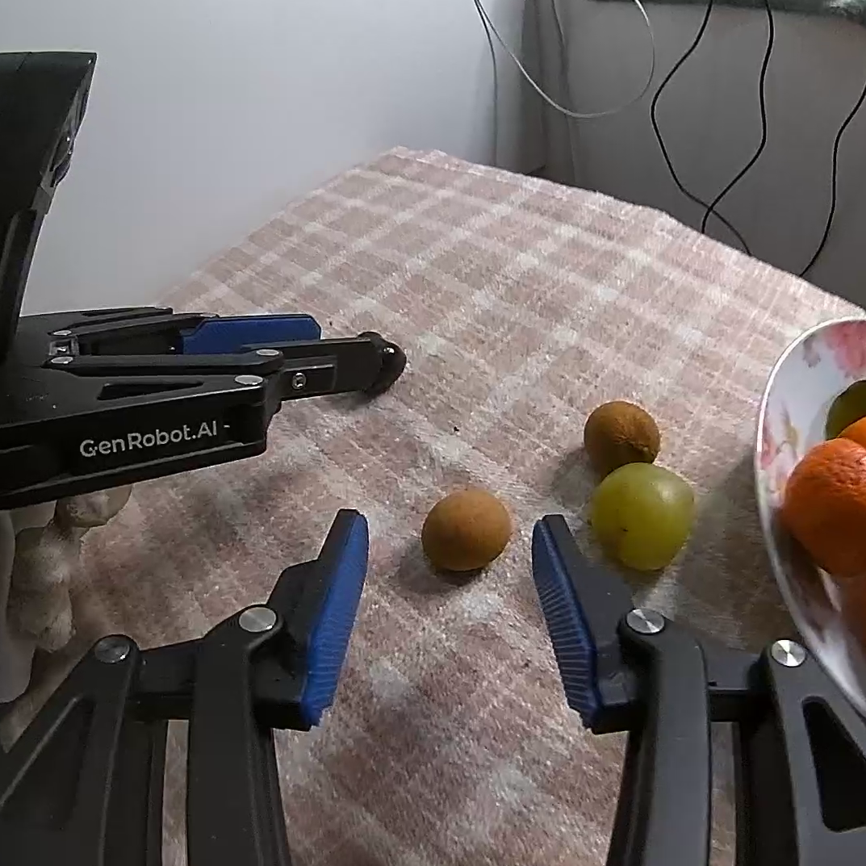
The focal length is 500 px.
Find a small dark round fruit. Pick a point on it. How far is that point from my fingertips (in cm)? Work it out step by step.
Where the fingertips would meet: at (448, 537), depth: about 12.9 cm
Small dark round fruit: at (466, 533), depth: about 14.7 cm
Forward = object depth - fingertip depth = 14.7 - 12.9 = 1.8 cm
Right of the fingertips: about 0.5 cm
Down from the fingertips: about 0.4 cm
Distance = sqrt(forward^2 + right^2 + down^2) = sqrt(1.8^2 + 0.5^2 + 0.4^2) = 1.9 cm
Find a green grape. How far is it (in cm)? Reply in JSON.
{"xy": [641, 511], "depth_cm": 13.6}
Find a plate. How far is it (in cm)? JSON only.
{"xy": [829, 358], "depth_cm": 15.6}
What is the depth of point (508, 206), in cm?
30.4
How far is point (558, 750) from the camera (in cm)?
11.3
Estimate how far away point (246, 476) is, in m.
0.192
